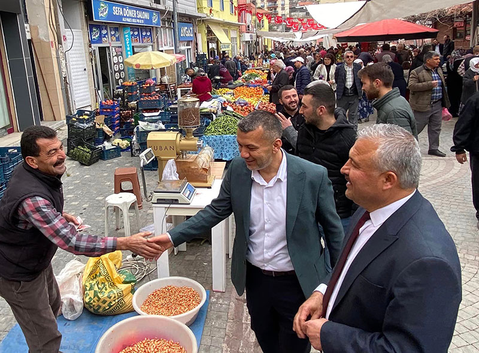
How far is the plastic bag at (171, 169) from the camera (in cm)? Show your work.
Edges: (170, 159), (170, 180)
Physical size: about 22.2 cm
Apparent size = 180 - 159 = 21 px
Focal length: about 410 px
Depth = focal length * physical size / apparent size = 410 * 22.2 / 21 = 433.4 cm
